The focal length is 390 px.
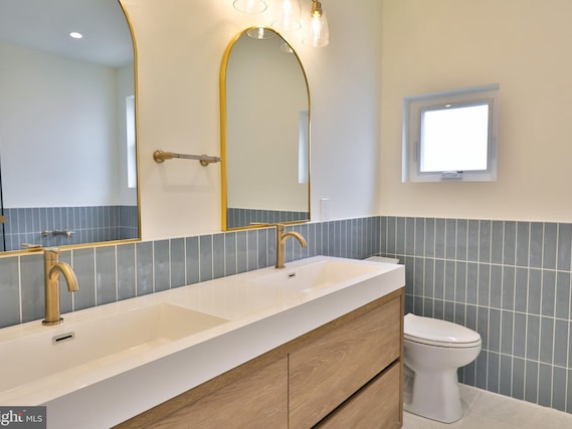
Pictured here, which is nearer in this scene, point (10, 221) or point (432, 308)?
point (10, 221)

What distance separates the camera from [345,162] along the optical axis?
2442 millimetres

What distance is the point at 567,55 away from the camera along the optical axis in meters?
2.08

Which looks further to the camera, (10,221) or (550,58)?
(550,58)

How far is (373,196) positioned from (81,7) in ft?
6.60

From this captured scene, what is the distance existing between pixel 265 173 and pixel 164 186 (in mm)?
609

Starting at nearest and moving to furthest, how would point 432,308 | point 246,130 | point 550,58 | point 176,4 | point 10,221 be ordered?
point 10,221
point 176,4
point 246,130
point 550,58
point 432,308

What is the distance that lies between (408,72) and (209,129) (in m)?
1.65

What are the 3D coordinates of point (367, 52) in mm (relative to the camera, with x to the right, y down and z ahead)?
(543, -1078, 2595)

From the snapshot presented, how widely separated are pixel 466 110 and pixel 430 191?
0.57 meters

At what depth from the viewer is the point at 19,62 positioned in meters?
1.14

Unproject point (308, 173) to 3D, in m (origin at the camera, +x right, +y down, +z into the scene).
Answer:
(0.12, -0.23, 2.17)

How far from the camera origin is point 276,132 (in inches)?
79.1

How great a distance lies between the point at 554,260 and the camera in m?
2.17

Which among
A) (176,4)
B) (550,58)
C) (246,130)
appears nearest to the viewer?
(176,4)

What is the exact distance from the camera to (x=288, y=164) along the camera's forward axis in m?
2.08

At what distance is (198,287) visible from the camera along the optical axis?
1.49 m

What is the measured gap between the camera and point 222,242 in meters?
1.67

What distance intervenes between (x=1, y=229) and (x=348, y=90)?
1960 millimetres

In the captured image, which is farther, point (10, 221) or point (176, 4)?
point (176, 4)

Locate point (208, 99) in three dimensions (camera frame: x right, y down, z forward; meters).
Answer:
(-0.32, -0.47, 1.61)

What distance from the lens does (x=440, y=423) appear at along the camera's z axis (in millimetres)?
2126

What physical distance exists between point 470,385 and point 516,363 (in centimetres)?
33
